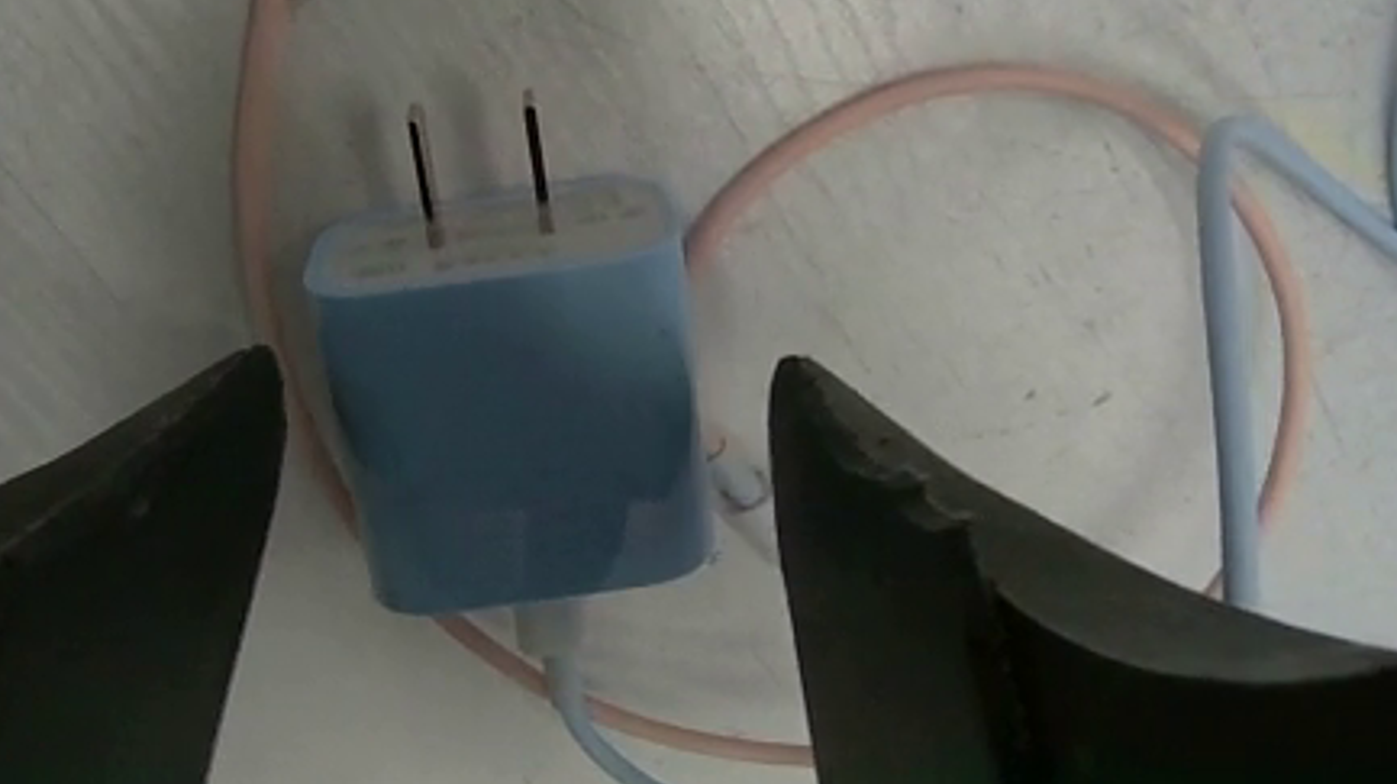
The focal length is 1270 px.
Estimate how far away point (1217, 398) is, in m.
0.179
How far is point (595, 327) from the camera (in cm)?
13.5
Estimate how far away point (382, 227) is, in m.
0.151
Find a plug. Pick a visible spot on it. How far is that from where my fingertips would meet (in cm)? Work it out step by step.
Where the fingertips would meet: at (521, 386), depth ≈ 14.9 cm
Plug: at (498, 330), depth ≈ 13.4 cm
Ahead = object depth - fingertip depth = 13.4 - 14.9 = -1.5 cm
Right of the fingertips ≈ -0.2 cm
Down from the fingertips ≈ -0.8 cm
Distance = sqrt(ahead^2 + right^2 + down^2) = sqrt((-1.5)^2 + (-0.2)^2 + (-0.8)^2) = 1.7 cm
